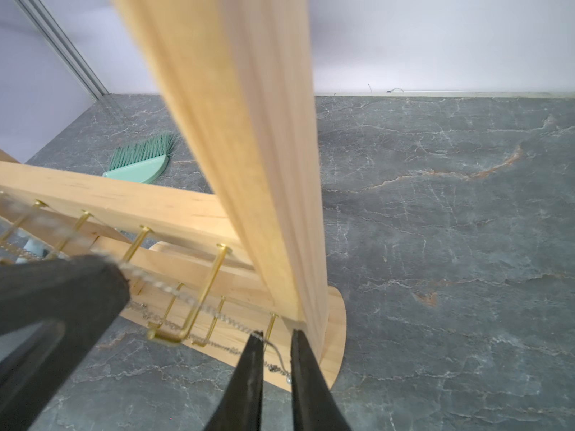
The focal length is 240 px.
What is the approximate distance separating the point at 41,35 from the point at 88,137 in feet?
0.848

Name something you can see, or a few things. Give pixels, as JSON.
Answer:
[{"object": "necklace", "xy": [226, 317]}]

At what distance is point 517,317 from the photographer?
0.215 meters

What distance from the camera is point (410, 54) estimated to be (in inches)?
14.78

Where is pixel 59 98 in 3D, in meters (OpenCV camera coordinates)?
(-0.580, -0.276, 0.572)

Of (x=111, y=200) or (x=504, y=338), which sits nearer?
(x=111, y=200)

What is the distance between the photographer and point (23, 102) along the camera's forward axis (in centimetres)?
51.4

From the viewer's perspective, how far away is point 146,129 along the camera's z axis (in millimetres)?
492

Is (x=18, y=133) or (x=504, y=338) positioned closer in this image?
(x=504, y=338)

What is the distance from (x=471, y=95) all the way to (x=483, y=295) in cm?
29.0

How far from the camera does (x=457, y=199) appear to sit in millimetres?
283

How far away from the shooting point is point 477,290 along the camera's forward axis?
0.230m

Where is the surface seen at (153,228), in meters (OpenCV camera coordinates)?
(-0.058, 0.005, 0.102)

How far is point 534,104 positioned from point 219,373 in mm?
496

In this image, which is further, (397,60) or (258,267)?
(397,60)

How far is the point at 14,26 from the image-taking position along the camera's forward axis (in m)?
0.483

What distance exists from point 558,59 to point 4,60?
3.223 feet

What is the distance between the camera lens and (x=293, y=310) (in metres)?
0.098
